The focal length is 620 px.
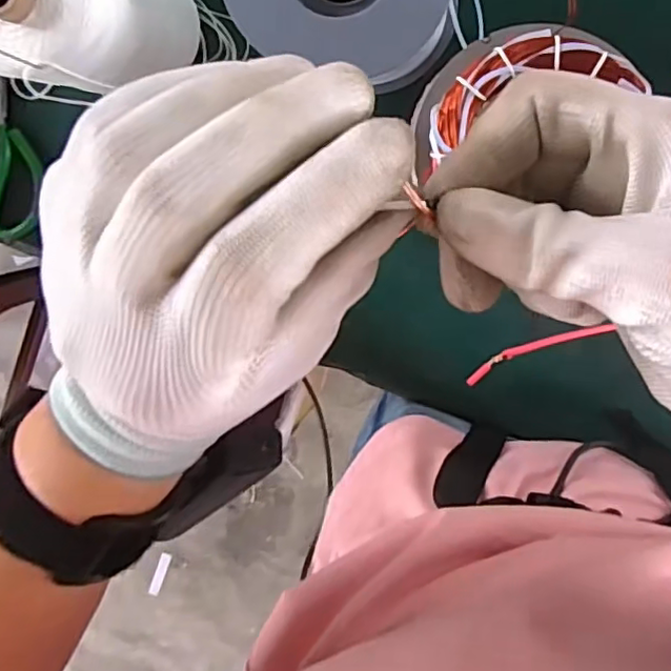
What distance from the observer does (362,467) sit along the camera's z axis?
1.633 feet

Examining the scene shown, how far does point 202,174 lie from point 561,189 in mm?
101

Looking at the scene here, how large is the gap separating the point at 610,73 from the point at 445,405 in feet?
1.159

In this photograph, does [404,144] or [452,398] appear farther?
[452,398]

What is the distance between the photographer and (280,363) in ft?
0.631

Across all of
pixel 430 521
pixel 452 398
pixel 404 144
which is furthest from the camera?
pixel 452 398

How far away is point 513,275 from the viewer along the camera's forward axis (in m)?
0.159

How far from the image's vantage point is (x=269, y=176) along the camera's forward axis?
5.68 inches

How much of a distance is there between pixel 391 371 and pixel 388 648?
0.356 meters

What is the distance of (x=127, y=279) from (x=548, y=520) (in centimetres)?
27.1

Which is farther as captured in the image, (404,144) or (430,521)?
(430,521)

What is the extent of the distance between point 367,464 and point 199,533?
1.214 m

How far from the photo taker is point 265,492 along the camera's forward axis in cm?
154.8

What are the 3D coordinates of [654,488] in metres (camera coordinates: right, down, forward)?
(0.201, 0.094, 0.385)

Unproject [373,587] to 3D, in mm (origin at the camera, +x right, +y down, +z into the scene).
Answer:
(24, 121, 343)

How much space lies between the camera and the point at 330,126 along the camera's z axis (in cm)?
14.3

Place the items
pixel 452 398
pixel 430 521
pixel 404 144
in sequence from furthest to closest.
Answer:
pixel 452 398
pixel 430 521
pixel 404 144

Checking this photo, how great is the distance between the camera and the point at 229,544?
1574 mm

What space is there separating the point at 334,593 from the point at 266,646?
1.73 inches

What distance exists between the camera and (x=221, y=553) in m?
1.605

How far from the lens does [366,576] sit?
13.76 inches

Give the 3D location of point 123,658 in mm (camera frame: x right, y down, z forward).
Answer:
(-461, 716, 1727)
